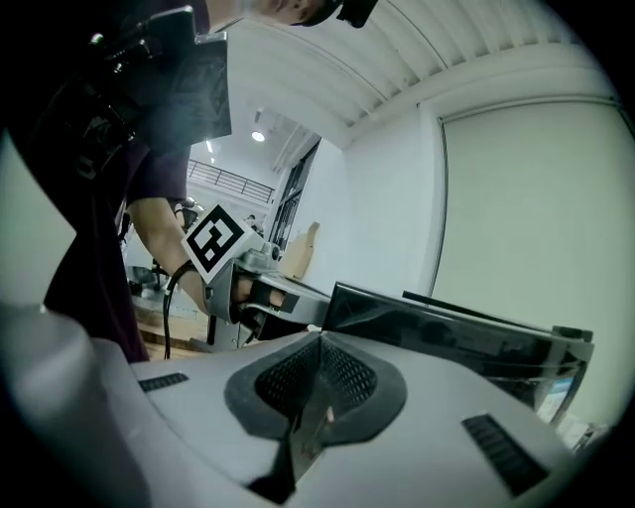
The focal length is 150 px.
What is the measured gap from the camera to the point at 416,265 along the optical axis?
79.1 cm

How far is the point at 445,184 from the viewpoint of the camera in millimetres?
830

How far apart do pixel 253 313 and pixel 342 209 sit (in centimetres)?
157.6

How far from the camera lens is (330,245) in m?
1.629

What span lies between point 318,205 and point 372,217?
1128mm

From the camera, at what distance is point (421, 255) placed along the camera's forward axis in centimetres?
77.4

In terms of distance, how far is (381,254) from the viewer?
1.043 meters

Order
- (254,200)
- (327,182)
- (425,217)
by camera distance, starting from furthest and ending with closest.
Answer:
(254,200), (327,182), (425,217)

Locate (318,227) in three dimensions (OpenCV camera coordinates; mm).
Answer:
(-20, -391, 1973)

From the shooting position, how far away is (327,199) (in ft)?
6.383

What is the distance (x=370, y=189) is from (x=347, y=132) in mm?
1072

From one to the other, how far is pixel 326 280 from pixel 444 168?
1.443m

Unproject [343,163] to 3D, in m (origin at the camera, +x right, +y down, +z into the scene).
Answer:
(0.310, -1.254, 1.805)

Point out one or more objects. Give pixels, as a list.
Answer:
- dark slab (445, 328)

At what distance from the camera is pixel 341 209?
160.5cm

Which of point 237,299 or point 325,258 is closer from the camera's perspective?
point 237,299

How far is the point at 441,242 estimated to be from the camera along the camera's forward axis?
2.684 feet

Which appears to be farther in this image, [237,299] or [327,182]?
[327,182]
